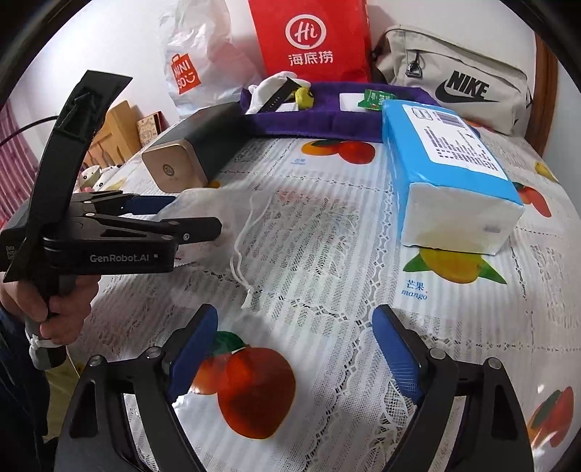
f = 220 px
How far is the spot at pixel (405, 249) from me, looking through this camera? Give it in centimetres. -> Maybe 14.1 cm.
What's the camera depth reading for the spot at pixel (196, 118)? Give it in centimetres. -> 22.3 cm.
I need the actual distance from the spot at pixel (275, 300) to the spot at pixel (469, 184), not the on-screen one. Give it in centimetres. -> 13.5 cm
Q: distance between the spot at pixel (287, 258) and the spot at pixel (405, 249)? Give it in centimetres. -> Somewhere around 8.2 cm.
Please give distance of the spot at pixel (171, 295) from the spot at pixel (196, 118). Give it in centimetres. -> About 21.1 cm apart.
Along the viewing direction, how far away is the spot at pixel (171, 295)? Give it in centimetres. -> It's roughly 14.6 cm from the lens.
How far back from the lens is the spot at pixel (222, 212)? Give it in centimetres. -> I'd estimate 19.1 cm.
